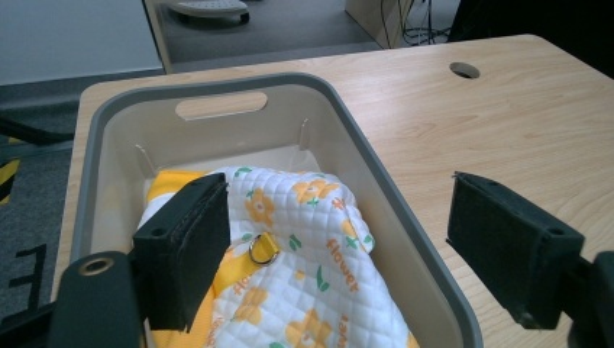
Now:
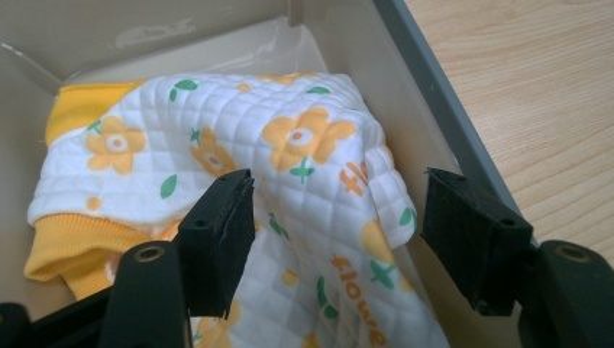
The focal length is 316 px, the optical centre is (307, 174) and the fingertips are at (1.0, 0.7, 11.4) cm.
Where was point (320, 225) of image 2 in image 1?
[321, 225]
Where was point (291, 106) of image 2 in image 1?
[306, 179]
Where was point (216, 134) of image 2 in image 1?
[264, 191]
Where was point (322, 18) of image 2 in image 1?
[320, 146]
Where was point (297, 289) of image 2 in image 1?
[304, 281]
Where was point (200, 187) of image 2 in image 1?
[243, 231]
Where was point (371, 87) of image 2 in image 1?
[349, 181]
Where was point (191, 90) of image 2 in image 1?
[248, 172]
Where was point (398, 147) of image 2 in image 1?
[365, 212]
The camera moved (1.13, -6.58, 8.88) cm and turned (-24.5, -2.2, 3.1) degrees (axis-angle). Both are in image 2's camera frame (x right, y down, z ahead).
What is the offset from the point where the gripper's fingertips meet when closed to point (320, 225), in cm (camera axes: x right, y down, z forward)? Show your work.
Same point in image 1: (321, 225)
Lens distortion: small
With the camera's turn undone = (321, 225) rotated by (24.5, 2.2, -3.1) degrees = (333, 86)
Shift in y = 86 - 225 = -139 px
Pixels from centre = 86 - 174 = -88 px
Depth = (focal length * move down - pixels from centre * move ahead) / shift = (316 * (-6.58) - (-88) * 8.88) / (-139) = (-2079.28 - (-781.44)) / (-139) = -1297.84 / (-139) = 9.3 cm
Right of the camera = (x - centre x) * depth / focal length = (320 - 307) * 9.3 / 316 = 0.4 cm
Down from the camera = (y - centre y) * depth / focal length = (225 - 174) * 9.3 / 316 = 1.5 cm
Offset = (right, down, depth) - fingertips = (0.4, 1.5, 9.3) - (1.0, 0.7, 11.4) = (-0.6, 0.8, -2.1) cm
Between the fingers? yes
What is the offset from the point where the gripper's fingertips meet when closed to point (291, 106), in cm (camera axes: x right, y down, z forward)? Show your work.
Same point in image 1: (306, 179)
Lens distortion: small
With the camera's turn undone = (306, 179) rotated by (24.5, 2.2, -3.1) degrees = (315, 36)
Shift in y = 36 - 106 = -70 px
Pixels from centre = 36 - 174 = -138 px
Depth = (focal length * move down - pixels from centre * move ahead) / shift = (316 * (-6.58) - (-138) * 8.88) / (-70) = (-2079.28 - (-1225.44)) / (-70) = -853.84 / (-70) = 12.2 cm
Right of the camera = (x - centre x) * depth / focal length = (291 - 307) * 12.2 / 316 = -0.6 cm
Down from the camera = (y - centre y) * depth / focal length = (106 - 174) * 12.2 / 316 = -2.6 cm
Offset = (right, down, depth) - fingertips = (-0.6, -2.6, 12.2) - (1.0, 0.7, 11.4) = (-1.6, -3.3, 0.8) cm
Between the fingers? no
